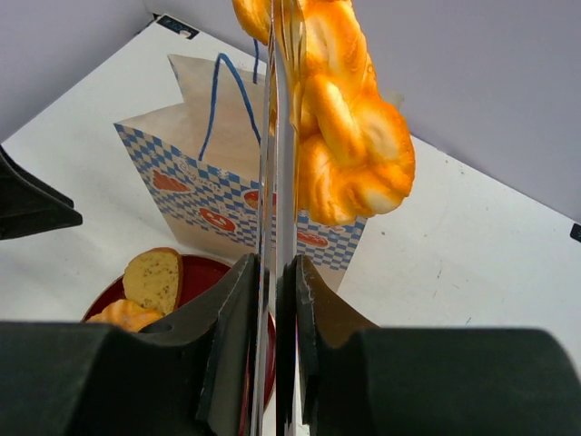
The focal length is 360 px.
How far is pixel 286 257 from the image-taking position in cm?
13.0

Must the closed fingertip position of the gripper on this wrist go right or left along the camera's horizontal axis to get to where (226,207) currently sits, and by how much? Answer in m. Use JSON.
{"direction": "left", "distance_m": 0.066}

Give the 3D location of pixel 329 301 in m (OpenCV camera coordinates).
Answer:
(0.010, 0.021, 0.094)

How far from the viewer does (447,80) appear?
0.58m

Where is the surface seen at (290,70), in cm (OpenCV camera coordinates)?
(0.0, -6.9, 16.0)

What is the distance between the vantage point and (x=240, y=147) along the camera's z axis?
0.35 metres

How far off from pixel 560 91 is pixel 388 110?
466 millimetres

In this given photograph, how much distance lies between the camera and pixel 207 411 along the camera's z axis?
0.214ft

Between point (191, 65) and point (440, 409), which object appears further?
point (191, 65)

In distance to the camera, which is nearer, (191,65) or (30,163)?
(191,65)

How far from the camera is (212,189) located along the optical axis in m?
0.38

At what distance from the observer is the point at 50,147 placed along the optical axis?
690 mm

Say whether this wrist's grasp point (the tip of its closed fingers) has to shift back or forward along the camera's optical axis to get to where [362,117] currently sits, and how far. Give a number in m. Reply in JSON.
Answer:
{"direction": "forward", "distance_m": 0.034}

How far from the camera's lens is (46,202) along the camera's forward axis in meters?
0.38

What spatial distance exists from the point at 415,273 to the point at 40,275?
0.62m

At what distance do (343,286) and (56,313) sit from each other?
1.504 ft

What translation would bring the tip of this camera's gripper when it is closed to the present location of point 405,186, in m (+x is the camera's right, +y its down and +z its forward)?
(0.066, -0.036, 0.036)

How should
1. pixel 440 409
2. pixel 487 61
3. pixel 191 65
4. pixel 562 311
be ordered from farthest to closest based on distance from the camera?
pixel 562 311 → pixel 487 61 → pixel 191 65 → pixel 440 409

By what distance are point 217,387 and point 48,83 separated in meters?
0.92

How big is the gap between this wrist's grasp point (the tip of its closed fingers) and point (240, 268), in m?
0.03

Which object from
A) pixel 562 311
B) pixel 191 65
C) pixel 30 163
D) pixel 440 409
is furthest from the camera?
pixel 30 163

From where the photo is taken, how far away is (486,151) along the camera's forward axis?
25.16 inches

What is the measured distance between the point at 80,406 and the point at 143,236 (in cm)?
62.8

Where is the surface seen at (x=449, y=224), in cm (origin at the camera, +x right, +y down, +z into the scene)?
(28.1, 0.3, 62.5)

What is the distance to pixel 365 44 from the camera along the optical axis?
18.6 cm

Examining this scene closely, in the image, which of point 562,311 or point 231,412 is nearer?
point 231,412

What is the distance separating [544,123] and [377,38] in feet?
0.97
